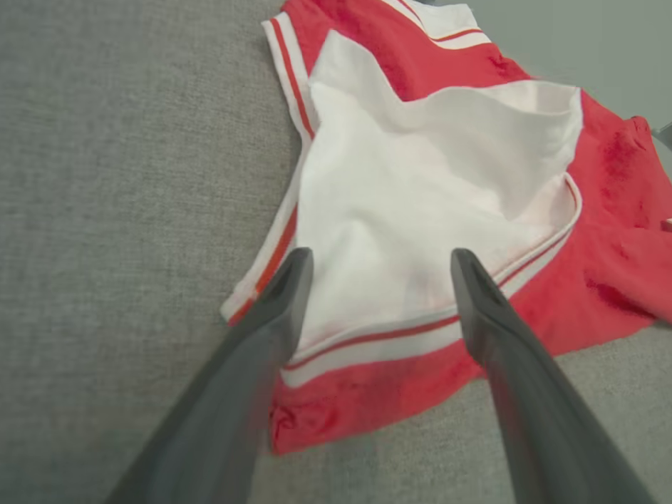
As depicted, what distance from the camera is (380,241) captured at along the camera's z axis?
13.8cm

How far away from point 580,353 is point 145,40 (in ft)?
0.822

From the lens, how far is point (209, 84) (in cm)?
14.4

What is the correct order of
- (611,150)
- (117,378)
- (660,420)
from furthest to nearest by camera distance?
(611,150) > (660,420) > (117,378)

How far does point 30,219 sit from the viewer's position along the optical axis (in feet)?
0.333

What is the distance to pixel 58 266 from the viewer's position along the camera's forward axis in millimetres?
100

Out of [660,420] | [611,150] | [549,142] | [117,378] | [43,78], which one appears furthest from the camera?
[611,150]

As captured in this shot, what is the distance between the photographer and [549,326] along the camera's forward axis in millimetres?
160

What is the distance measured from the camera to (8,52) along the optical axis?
0.117 m

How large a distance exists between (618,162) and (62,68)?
356 millimetres

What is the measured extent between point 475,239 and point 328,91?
94 mm

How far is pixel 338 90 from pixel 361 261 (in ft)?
0.275

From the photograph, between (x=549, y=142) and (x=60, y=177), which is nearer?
(x=60, y=177)

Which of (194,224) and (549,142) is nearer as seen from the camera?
(194,224)

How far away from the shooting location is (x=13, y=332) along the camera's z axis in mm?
91

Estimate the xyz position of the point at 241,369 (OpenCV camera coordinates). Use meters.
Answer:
(-0.018, 0.023, 0.070)

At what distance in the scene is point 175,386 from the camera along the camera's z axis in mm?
101

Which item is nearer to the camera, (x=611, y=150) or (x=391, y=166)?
(x=391, y=166)

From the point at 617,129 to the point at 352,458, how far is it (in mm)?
343

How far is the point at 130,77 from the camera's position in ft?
0.429

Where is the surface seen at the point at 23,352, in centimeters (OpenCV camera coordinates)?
(-7.8, 2.5, 9.1)

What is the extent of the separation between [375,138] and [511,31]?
0.707 m

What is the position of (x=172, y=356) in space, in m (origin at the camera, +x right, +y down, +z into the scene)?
(-0.046, 0.029, 0.103)
